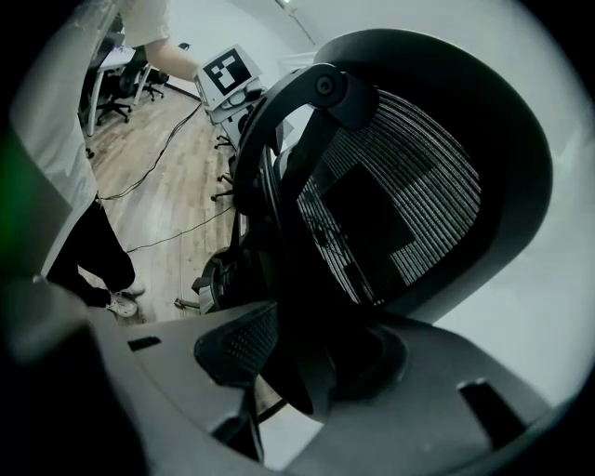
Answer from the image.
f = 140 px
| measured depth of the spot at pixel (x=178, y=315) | 25.1 in |
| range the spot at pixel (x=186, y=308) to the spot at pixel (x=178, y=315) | 2.7 in |
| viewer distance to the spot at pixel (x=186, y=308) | 27.1 in |
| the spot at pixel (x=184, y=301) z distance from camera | 27.2 in |
